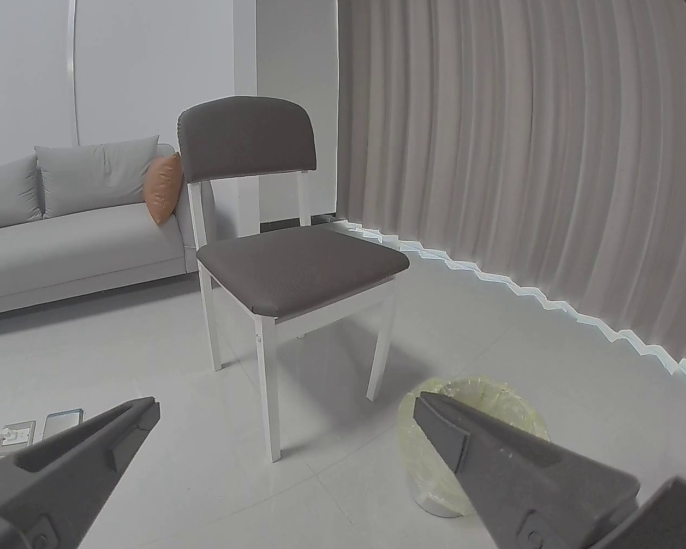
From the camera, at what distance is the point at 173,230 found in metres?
1.048

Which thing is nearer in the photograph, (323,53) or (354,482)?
(354,482)

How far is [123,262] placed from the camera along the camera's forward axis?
95.5 cm

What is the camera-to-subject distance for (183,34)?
125.1cm

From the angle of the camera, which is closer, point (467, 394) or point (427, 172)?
point (467, 394)

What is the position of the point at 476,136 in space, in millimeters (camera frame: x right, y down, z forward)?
(814, -785, 1534)

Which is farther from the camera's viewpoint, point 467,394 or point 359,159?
point 359,159

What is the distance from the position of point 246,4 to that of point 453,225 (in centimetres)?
170.5

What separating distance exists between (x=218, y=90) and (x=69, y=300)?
4.393ft

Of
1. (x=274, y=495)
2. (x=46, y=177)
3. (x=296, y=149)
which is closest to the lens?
(x=274, y=495)

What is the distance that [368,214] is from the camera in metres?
2.332

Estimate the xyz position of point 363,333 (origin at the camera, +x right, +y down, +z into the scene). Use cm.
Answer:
(8.4, 22.8, 111.3)

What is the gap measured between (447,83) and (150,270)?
1.992m

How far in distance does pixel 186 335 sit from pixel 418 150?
1797 mm

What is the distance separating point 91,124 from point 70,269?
104.0cm

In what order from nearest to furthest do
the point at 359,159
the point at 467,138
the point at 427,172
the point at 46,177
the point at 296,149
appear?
the point at 296,149, the point at 46,177, the point at 467,138, the point at 427,172, the point at 359,159

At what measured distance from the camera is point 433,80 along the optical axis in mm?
1642

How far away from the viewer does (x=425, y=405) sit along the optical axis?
0.090m

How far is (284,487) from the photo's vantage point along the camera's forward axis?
0.532 metres

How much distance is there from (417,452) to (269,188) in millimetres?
2025

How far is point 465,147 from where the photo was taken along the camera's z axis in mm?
1629

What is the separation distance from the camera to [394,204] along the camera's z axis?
6.967ft

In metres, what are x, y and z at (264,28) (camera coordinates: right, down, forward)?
(-0.485, -1.837, 1.614)
